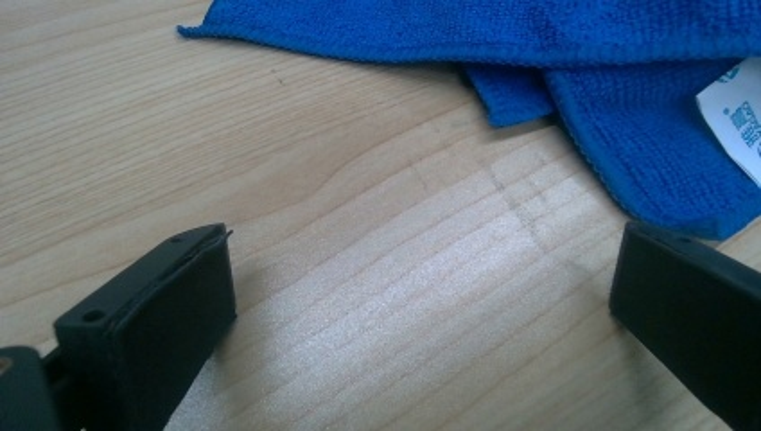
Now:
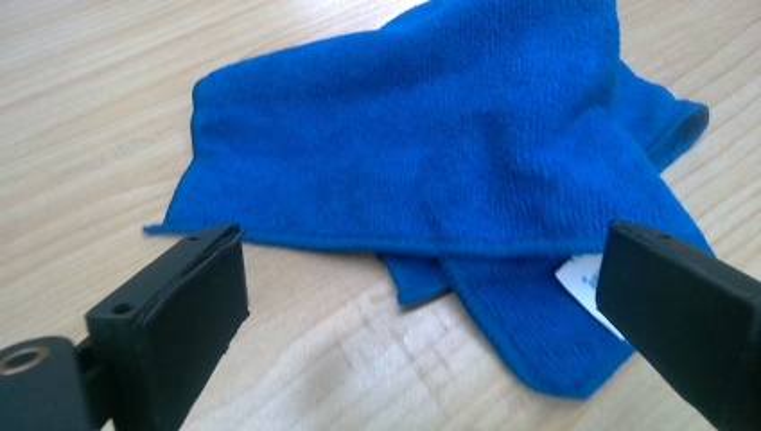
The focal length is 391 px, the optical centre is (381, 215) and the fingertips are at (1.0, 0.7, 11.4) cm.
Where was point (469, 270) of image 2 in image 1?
[584, 87]
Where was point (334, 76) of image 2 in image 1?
out of view
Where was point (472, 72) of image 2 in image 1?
out of view
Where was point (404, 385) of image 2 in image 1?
[491, 212]
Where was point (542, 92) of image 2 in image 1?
out of view
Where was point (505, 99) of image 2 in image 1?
out of view
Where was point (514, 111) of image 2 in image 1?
out of view
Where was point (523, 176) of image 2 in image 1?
out of view
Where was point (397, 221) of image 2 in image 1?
[497, 28]
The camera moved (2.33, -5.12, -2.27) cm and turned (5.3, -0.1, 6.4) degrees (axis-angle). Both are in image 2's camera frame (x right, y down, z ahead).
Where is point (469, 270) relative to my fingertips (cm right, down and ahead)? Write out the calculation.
In image 1: (584, 87)
Lens distortion: small
Corrected for the turn = (584, 87) rotated by (-5.3, 0.1, -6.4) degrees = (566, 105)
Disparity in y = 105 - 270 = -165 px
Pixels from centre = 105 - 215 = -110 px
Depth = (focal length · move down - pixels from centre · move ahead) / disparity = (391 · (-5.12) - (-110) · (-2.27)) / (-165) = (-2001.92 - 249.7) / (-165) = -2251.62 / (-165) = 13.6 cm
Right of the camera = (x - centre x) · depth / focal length = (469 - 381) · 13.6 / 391 = 3.1 cm
Down from the camera = (y - centre y) · depth / focal length = (270 - 215) · 13.6 / 391 = 1.9 cm
Offset = (right, down, depth) - fingertips = (3.1, 1.9, 13.6) - (1.0, 0.7, 11.4) = (2.1, 1.2, 2.2) cm
Between the fingers? no
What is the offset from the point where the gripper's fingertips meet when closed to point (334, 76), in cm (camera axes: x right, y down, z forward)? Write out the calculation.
In image 1: out of view, so can't triangulate
Estimated depth ≈ 17.9 cm
Right of the camera = (x - centre x) · depth / focal length = (334 - 381) · 17.9 / 391 = -2.2 cm
Down from the camera = (y - centre y) · depth / focal length = (76 - 215) · 17.9 / 391 = -6.4 cm
Offset = (right, down, depth) - fingertips = (-2.2, -6.4, 17.9) - (1.0, 0.7, 11.4) = (-3.2, -7.1, 6.5) cm
Between the fingers? no
